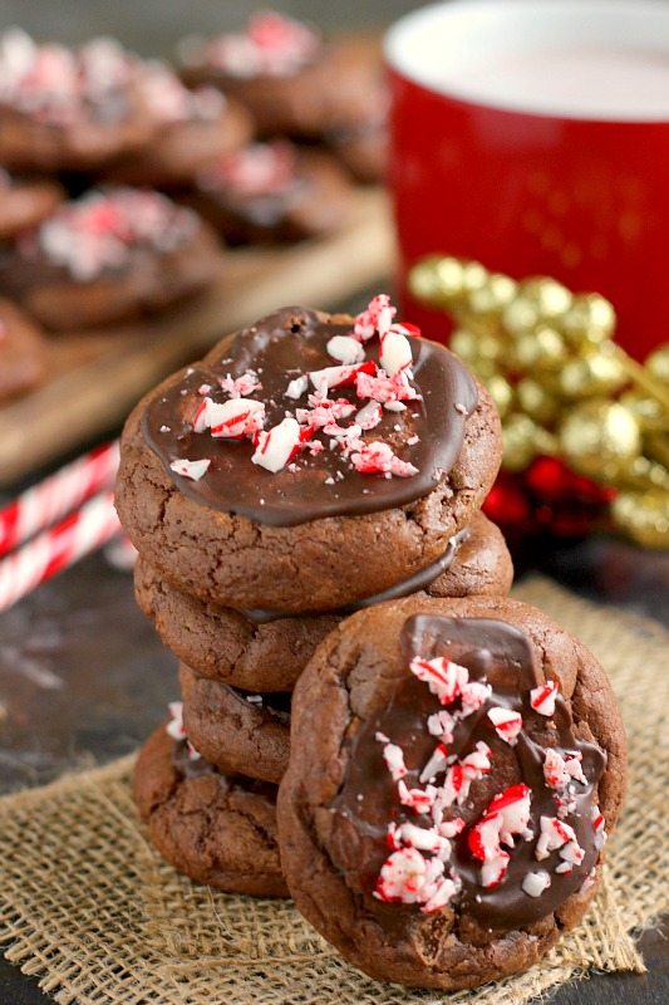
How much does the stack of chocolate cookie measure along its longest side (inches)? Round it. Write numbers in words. four inches
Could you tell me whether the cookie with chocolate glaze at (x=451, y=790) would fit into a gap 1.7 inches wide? no
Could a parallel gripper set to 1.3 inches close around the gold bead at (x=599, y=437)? yes
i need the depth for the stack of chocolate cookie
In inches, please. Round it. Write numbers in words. twelve inches
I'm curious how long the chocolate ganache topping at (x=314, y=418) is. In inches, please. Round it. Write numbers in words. two inches
